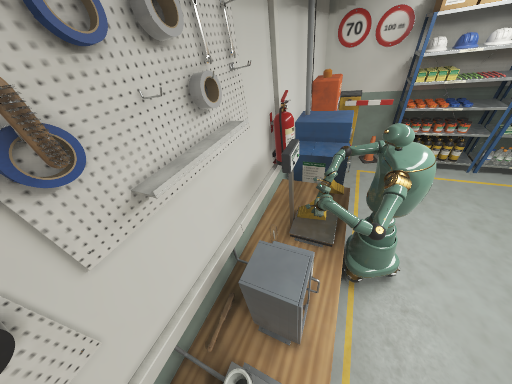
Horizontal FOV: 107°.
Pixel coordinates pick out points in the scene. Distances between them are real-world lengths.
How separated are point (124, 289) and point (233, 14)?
112.7cm

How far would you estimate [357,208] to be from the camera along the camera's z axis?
8.597 feet

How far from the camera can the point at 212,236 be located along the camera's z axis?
0.935 metres

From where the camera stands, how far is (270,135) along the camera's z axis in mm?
1426

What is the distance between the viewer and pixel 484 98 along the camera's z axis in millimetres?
2636

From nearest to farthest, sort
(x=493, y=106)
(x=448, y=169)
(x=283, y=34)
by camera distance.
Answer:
(x=283, y=34)
(x=493, y=106)
(x=448, y=169)

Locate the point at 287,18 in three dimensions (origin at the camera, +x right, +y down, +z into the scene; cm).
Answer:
(22.9, -126.0, 137.0)

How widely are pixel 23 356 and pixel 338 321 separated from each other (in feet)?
6.234

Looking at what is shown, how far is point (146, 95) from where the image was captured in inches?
20.01

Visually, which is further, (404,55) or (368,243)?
(404,55)

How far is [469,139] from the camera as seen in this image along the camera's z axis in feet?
9.713

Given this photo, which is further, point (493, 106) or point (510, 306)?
point (493, 106)

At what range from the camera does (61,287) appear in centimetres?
42.4

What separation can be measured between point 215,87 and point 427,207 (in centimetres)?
304.4

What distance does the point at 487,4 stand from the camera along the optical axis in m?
1.946

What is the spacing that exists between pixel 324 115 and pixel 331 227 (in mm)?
1238

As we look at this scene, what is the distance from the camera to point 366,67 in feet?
9.645

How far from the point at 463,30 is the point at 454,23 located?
144mm

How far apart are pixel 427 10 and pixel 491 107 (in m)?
1.464

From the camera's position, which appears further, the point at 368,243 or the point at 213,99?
the point at 368,243

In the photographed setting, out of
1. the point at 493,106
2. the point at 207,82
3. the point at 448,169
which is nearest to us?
the point at 207,82

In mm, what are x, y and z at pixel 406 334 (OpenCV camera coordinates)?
(1203, 1139, 1508)

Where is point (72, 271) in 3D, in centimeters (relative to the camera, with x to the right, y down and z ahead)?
(-42.6, 18.5, 43.8)
